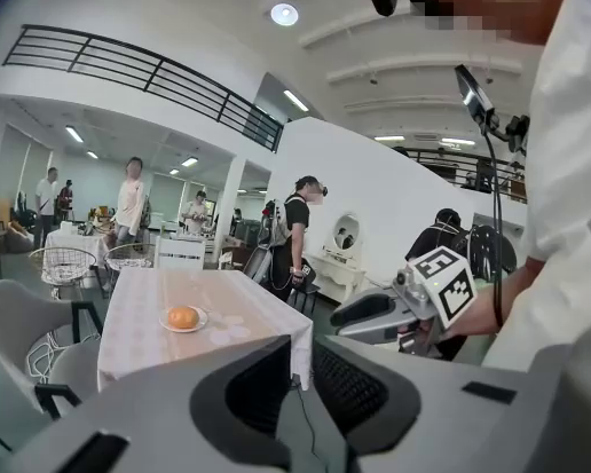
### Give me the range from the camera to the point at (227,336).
0.46 m

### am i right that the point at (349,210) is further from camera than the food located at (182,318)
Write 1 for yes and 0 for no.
1

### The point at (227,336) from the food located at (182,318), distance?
0.14 m

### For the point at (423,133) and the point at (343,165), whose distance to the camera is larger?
The point at (423,133)

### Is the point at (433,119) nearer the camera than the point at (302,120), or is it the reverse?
The point at (302,120)

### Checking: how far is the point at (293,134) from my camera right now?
3.81 m

